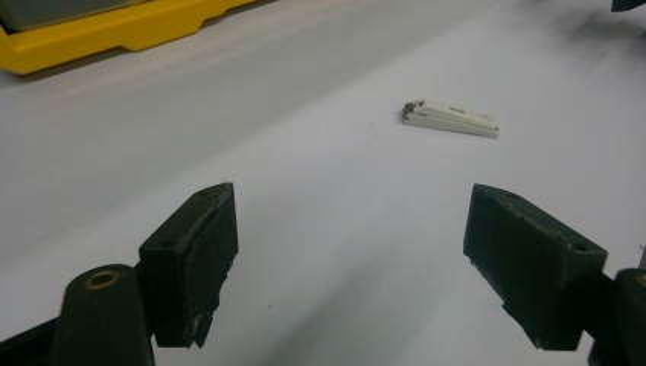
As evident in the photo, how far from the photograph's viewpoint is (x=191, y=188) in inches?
7.26

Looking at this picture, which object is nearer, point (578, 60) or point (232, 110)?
point (232, 110)

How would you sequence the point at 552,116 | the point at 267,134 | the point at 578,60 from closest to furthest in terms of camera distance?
the point at 267,134, the point at 552,116, the point at 578,60

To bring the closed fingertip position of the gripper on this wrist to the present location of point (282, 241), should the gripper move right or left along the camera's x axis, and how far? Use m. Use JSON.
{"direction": "left", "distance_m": 0.031}

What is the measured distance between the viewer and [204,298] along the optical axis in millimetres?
75

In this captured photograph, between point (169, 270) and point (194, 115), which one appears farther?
point (194, 115)

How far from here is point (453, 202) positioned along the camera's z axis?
20.3cm

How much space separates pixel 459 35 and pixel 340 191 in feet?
0.73

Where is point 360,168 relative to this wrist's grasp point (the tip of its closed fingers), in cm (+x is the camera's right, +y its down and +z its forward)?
(1.4, -1.7, 9.4)

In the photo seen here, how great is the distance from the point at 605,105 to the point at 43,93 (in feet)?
1.40

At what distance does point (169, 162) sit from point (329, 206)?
97 millimetres

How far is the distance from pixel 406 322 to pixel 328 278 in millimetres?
43

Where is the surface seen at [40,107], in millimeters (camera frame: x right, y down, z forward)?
(-175, -47, 203)

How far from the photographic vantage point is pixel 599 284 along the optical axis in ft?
0.22

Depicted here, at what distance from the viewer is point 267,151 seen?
0.21 metres

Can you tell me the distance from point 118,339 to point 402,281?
0.14 metres

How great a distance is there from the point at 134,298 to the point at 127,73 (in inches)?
8.75

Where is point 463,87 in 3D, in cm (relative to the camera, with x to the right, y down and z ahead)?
(11.5, -7.8, 27.0)

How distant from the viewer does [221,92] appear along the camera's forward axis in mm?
231

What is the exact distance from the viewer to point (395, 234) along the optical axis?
0.18 m

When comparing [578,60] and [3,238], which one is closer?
[3,238]

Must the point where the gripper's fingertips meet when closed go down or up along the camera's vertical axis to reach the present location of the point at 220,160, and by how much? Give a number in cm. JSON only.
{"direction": "up", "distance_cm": 2.1}

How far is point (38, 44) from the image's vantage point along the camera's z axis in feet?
0.66

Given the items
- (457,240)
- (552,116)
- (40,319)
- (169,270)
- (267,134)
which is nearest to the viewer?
(169,270)

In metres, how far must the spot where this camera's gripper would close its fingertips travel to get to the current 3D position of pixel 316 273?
0.07

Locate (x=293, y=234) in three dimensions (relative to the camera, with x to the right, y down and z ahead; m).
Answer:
(-0.016, 0.027, 0.177)

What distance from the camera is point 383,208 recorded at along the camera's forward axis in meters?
0.19
